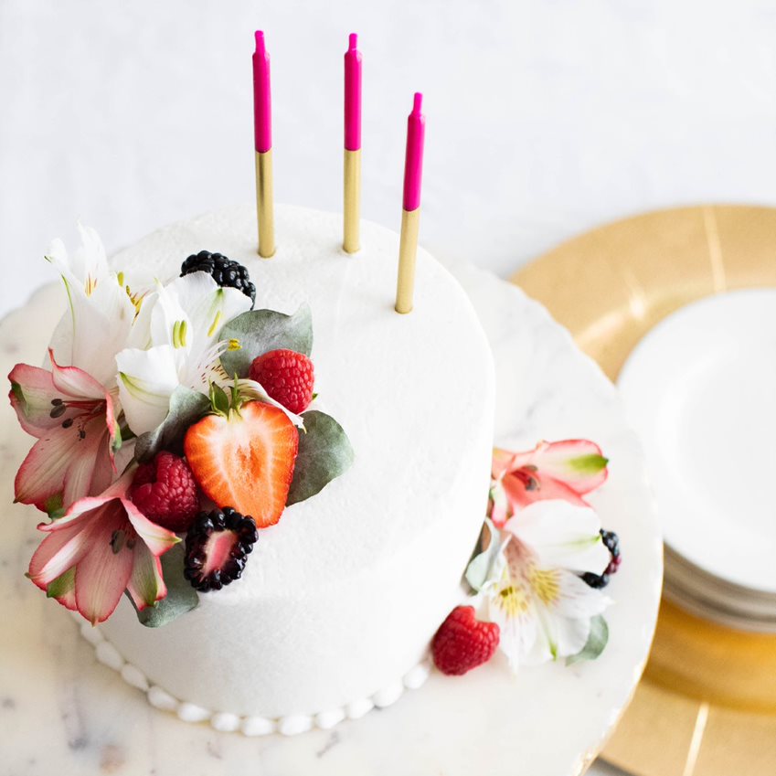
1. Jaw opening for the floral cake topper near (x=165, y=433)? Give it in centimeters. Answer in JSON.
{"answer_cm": 11.5}
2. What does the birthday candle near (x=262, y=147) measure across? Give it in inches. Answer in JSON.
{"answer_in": 0.2}
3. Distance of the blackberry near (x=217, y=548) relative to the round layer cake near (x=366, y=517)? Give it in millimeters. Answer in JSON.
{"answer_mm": 53}
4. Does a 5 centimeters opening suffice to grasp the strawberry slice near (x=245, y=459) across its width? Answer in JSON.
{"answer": true}
